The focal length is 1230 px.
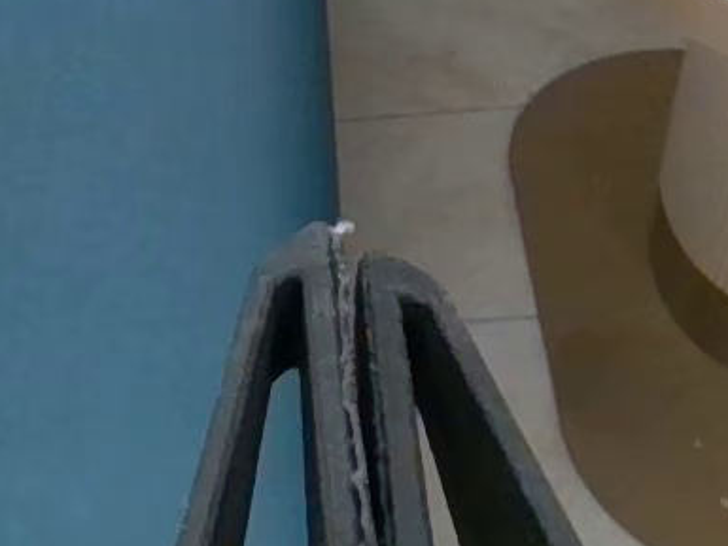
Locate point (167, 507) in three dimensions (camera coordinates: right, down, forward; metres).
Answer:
(-0.100, 0.117, 0.606)

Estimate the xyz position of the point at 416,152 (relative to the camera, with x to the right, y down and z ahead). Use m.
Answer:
(0.055, -0.139, 1.434)

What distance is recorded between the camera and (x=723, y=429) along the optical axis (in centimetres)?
117.2

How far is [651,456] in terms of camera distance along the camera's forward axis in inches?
45.34

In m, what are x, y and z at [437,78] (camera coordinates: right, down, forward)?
(0.083, -0.237, 1.524)

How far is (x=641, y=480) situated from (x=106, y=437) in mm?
639

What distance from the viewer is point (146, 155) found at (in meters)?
0.78

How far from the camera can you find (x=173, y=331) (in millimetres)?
678

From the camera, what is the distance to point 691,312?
4.026ft

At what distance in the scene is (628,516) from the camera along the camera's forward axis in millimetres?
1108

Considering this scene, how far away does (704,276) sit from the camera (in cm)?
118.5

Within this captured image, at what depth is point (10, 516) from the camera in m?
0.60

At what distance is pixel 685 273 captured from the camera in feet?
3.96

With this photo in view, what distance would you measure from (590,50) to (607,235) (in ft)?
1.03
